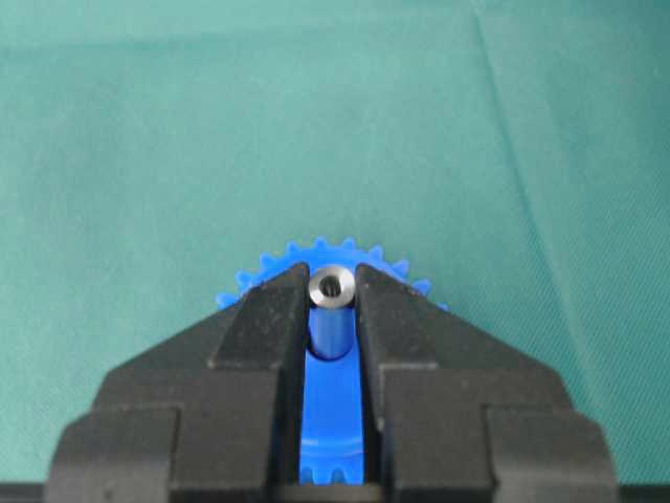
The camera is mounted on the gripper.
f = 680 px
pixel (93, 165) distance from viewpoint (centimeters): 26.8
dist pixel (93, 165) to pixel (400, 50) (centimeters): 13.6
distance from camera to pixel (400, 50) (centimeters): 29.3
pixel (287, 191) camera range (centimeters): 26.3
